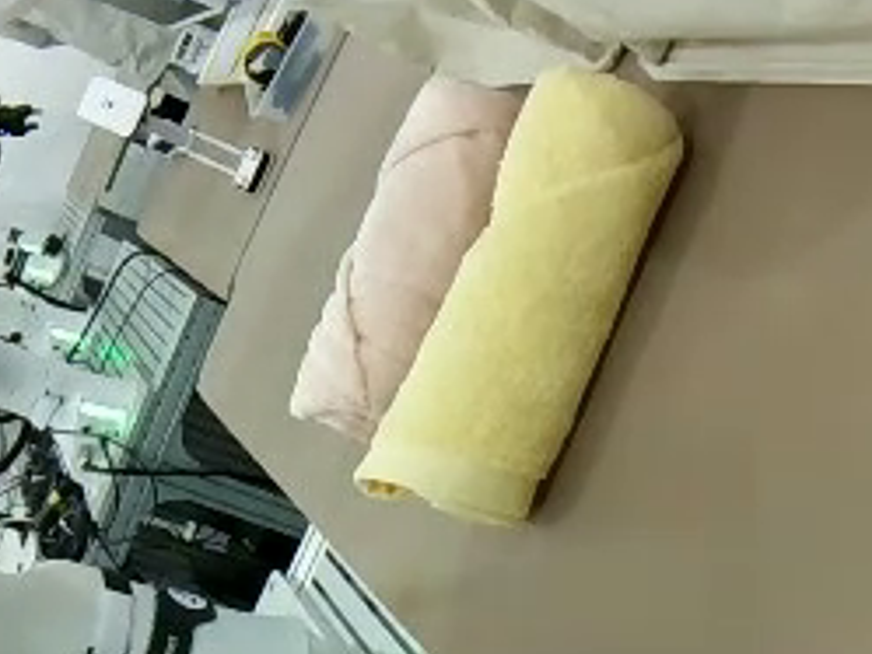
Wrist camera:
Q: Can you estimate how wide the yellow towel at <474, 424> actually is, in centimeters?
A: Somewhere near 7.3 cm.
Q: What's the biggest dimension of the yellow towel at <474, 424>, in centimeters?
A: It's 20.8 cm long.
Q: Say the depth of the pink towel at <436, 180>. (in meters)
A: Roughly 0.696 m from the viewpoint.
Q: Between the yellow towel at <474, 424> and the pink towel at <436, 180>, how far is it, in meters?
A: About 0.199 m apart.
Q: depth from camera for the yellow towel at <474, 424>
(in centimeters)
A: Its depth is about 55.9 cm.
